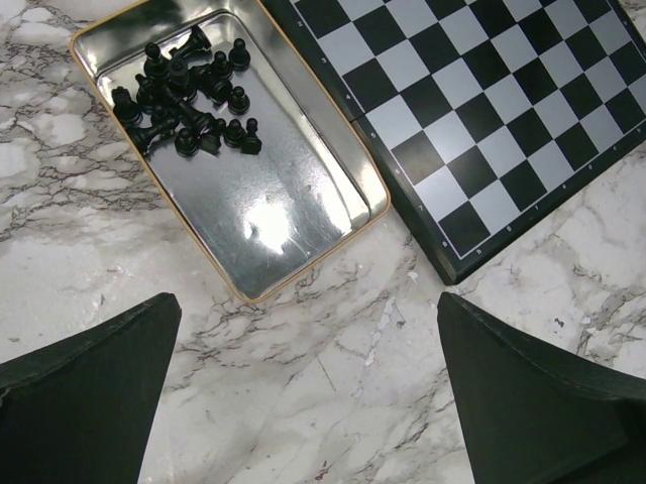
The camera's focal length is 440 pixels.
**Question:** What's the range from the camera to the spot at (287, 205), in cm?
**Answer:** Roughly 31.5 cm.

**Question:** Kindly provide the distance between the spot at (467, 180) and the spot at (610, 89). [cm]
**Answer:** They're about 16.4 cm apart.

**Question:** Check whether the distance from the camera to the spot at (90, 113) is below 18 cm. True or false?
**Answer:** False

